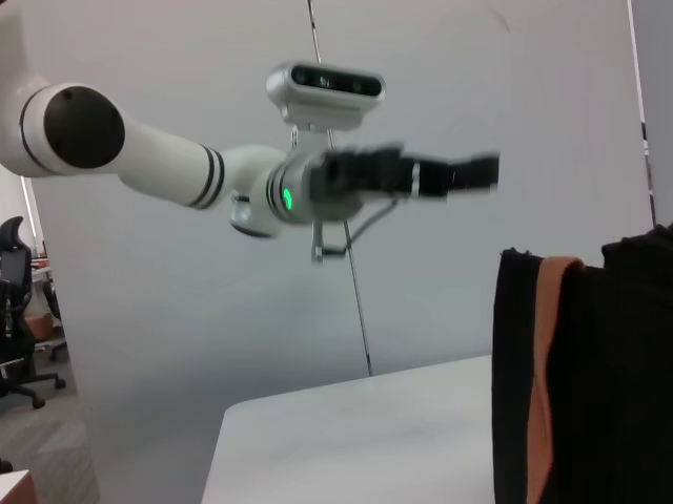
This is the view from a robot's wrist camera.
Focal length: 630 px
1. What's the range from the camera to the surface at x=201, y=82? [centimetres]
80.7 cm
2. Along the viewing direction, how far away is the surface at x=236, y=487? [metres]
0.585 m
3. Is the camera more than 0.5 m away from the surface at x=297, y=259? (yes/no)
Yes
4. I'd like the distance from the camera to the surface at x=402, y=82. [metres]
0.820 m
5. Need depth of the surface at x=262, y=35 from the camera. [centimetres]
80.5 cm
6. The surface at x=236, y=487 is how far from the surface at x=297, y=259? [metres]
0.334 m
